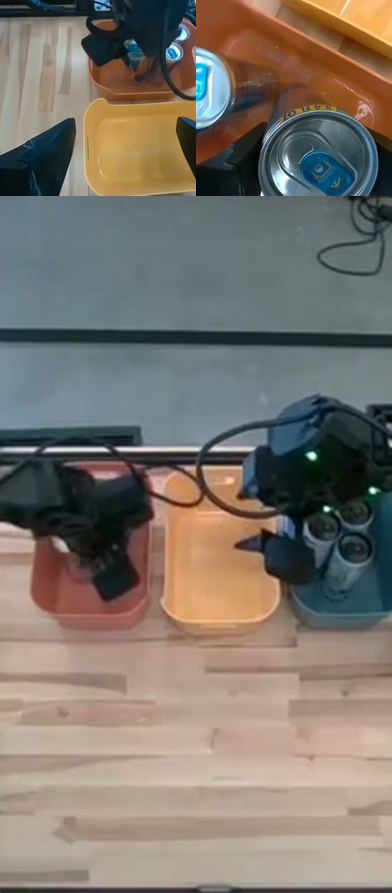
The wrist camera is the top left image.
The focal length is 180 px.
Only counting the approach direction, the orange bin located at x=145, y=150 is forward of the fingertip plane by 26.8 centimeters.
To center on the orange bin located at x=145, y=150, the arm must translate right.
